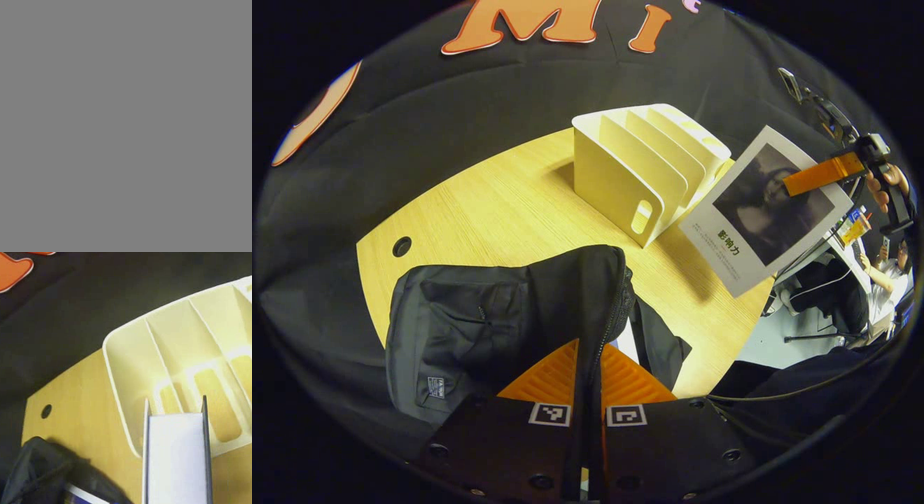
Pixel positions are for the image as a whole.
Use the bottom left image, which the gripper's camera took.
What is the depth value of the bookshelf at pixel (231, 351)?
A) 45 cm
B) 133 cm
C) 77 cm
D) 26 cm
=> A
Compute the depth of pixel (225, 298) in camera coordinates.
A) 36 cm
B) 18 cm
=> A
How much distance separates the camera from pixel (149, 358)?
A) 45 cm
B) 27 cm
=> A
